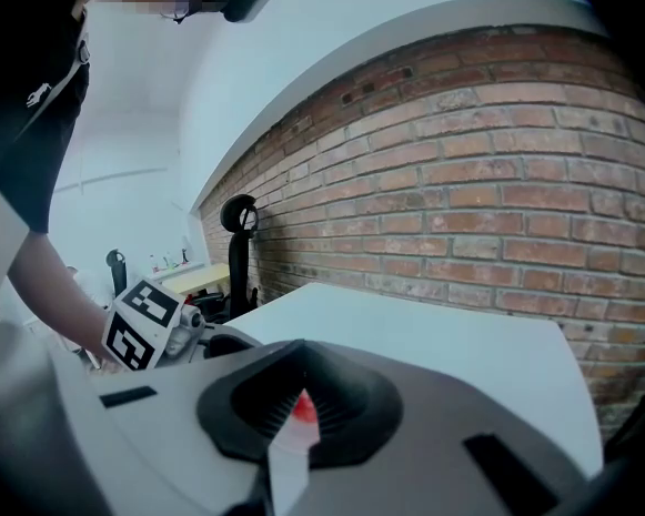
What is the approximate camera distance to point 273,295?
95.5 centimetres

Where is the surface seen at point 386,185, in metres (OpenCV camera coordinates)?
(0.171, -0.191, 0.415)

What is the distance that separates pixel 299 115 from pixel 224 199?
906 mm

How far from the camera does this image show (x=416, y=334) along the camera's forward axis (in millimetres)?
313

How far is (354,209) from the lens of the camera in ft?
1.62

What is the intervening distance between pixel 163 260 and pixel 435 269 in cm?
241.6

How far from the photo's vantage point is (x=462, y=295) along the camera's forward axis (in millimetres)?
347

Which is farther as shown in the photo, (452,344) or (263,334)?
(263,334)

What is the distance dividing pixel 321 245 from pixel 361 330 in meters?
0.34

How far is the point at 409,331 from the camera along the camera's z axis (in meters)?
0.33

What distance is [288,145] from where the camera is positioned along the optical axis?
23.61 inches

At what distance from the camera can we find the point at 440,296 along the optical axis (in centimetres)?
38.6

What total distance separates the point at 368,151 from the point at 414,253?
0.31m

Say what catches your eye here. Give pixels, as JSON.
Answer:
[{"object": "apple", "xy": [304, 410]}]

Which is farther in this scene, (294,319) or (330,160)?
(330,160)

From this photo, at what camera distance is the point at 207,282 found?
2.968 feet

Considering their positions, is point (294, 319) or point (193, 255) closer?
point (294, 319)

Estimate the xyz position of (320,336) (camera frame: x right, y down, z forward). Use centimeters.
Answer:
(-0.4, 17.7, 35.8)
